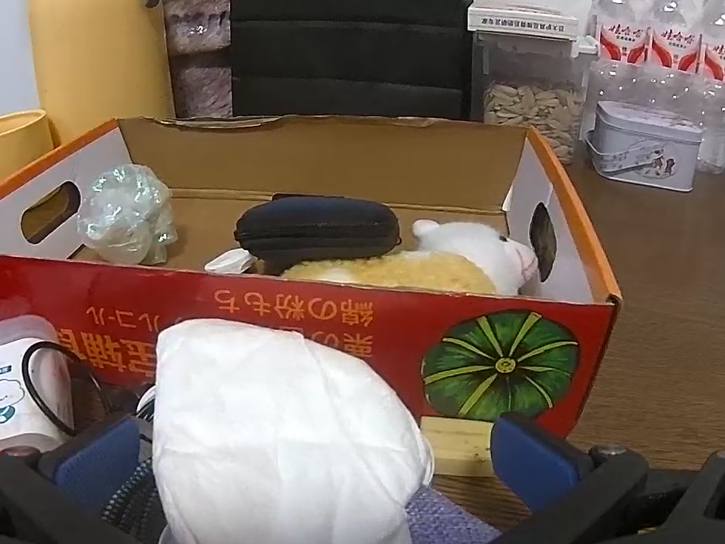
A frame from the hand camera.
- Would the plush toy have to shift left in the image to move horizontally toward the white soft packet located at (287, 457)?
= yes
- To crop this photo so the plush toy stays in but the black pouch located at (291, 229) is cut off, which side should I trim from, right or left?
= left
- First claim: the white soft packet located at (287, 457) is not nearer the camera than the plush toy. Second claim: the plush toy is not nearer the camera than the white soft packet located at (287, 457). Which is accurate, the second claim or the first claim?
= the second claim
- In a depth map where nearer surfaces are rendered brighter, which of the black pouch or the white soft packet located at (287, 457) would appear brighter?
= the white soft packet
